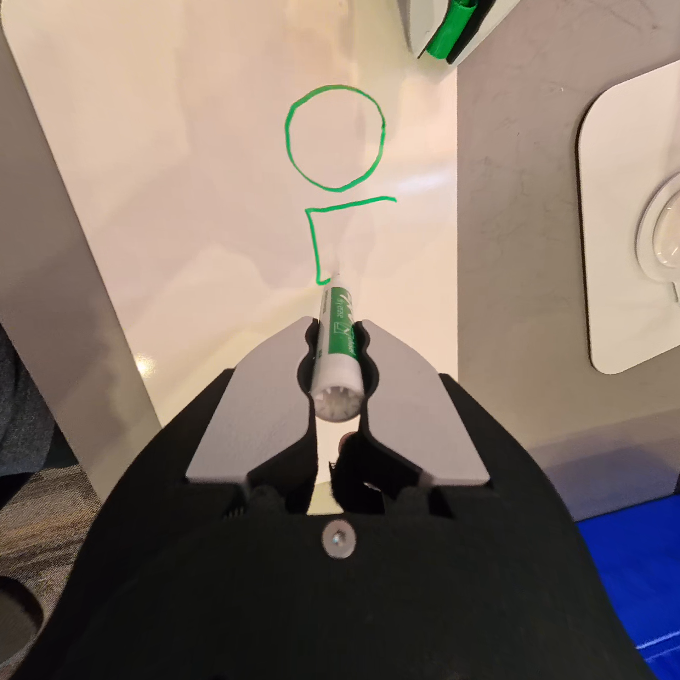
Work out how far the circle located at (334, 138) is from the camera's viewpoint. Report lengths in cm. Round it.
17 centimetres.
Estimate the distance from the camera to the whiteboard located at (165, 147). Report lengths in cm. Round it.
16 centimetres.
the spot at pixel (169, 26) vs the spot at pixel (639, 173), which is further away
The spot at pixel (639, 173).
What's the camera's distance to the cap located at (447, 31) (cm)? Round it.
15 centimetres.
